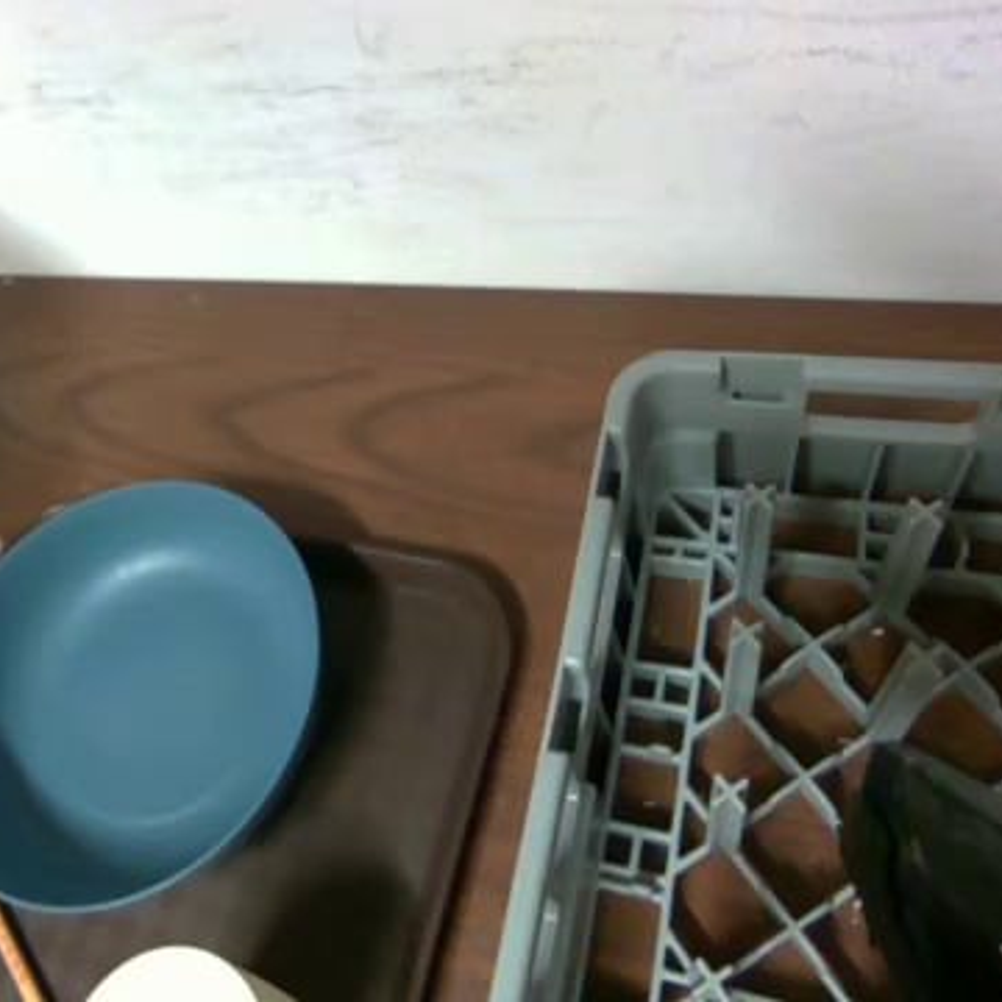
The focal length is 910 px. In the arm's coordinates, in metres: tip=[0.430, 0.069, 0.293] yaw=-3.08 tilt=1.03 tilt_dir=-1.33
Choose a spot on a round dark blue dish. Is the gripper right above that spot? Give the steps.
Round dark blue dish: pixel (123, 691)
Spot straight below the gripper: below the image
Error right in the image ≈ -0.228 m
Error up in the image ≈ 0.143 m
Image right, in the arm's axes = (cos(yaw), sin(yaw)) = (cos(-3.08), sin(-3.08)) = (-0.998, -0.062)
Image up, in the arm's axes = (-sin(yaw), cos(yaw)) = (0.062, -0.998)
Move = error right · image right + error up · image up = -0.228 · (-0.998, -0.062) + 0.143 · (0.062, -0.998) = (0.236, -0.129) m
Goal = tip + move = (0.430, 0.069) + (0.236, -0.129) = (0.666, -0.060) m
Distance to move = √(0.236² + (-0.129)²) = 0.269 m
Lined up (within 0.02 m)? 0.269 ≥ 0.02, so no
